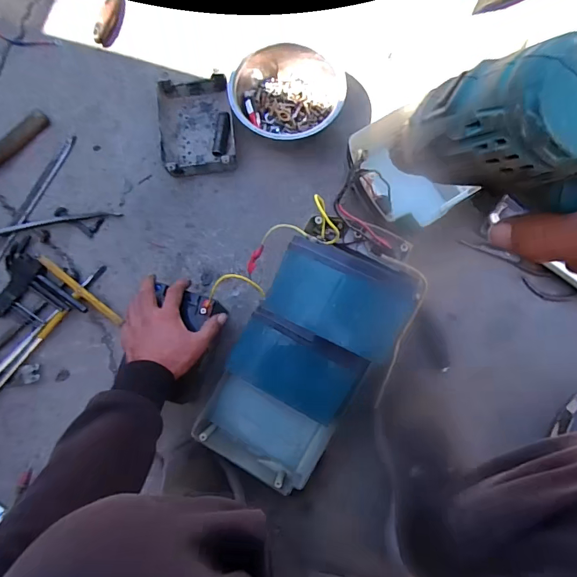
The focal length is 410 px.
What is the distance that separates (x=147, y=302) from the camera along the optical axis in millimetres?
542

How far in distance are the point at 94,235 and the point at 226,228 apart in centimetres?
22.5

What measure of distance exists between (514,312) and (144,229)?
0.62 meters

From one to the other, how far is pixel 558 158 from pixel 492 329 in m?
0.58

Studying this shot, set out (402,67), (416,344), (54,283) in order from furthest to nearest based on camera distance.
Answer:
(402,67), (54,283), (416,344)

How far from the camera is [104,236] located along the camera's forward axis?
2.268 ft

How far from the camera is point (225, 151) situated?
70.8 centimetres

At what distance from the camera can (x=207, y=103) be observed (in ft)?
2.40

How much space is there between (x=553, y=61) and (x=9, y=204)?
812mm

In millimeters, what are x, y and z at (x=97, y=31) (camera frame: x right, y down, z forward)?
(-351, -472, 751)

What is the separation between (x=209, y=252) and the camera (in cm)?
68.0

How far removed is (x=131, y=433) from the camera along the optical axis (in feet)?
1.27

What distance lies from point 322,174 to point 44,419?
60.0 centimetres

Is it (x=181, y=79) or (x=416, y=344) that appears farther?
(x=181, y=79)

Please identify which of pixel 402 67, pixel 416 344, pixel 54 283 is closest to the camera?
pixel 416 344

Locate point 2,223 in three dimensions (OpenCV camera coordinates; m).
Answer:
(-0.487, -0.110, 0.697)

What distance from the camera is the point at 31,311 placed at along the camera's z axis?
2.137 ft

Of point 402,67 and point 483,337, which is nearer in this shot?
point 483,337

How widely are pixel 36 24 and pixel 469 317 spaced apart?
38.41 inches

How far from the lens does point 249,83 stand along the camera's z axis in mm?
708

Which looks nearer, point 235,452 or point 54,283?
point 235,452

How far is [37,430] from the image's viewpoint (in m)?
0.63

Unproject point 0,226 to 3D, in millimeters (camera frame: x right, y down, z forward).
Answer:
(-491, -106, 695)
